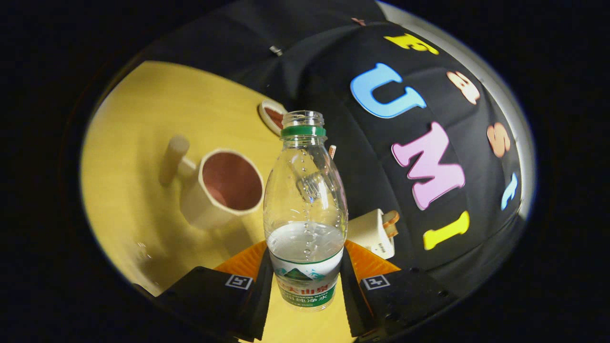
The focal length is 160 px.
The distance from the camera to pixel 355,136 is 632 mm.
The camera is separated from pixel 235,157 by 160 mm.
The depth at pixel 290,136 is 99 mm.
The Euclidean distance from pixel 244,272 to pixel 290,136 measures 110 mm.
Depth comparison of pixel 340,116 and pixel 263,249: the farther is pixel 340,116.
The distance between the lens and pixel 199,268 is 63 mm.
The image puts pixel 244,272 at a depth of 79 mm.
